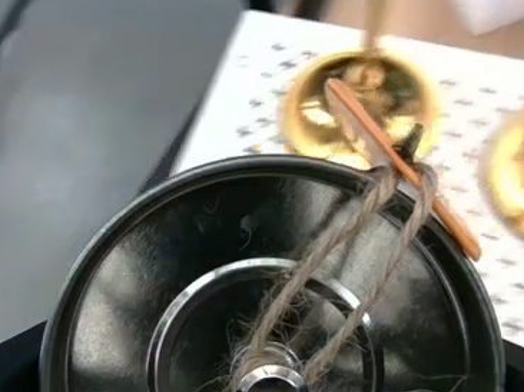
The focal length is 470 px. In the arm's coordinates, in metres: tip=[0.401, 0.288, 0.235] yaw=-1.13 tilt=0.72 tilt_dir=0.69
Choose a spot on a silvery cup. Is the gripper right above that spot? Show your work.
Silvery cup: pixel (275, 328)
Going straight down, the gripper lands at: (250, 327)
Offset right in the picture: about 0.008 m
Offset up in the picture: about -0.005 m
Picture right, in the arm's axes = (cos(yaw), sin(yaw)) = (cos(-1.13), sin(-1.13)) = (0.427, -0.904)
Picture up, in the arm's axes = (-sin(yaw), cos(yaw)) = (0.904, 0.427)
Move = offset right * picture right + offset up * picture up = 0.008 * (0.427, -0.904) + (-0.005) * (0.904, 0.427) = (-0.001, -0.009) m
Target = tip + move = (0.401, 0.288) + (-0.001, -0.009) = (0.400, 0.279) m
Length of the move = sqrt((-0.001)^2 + (-0.009)^2) = 0.009 m
Lined up (within 0.02 m)? 0.009 < 0.02, so yes
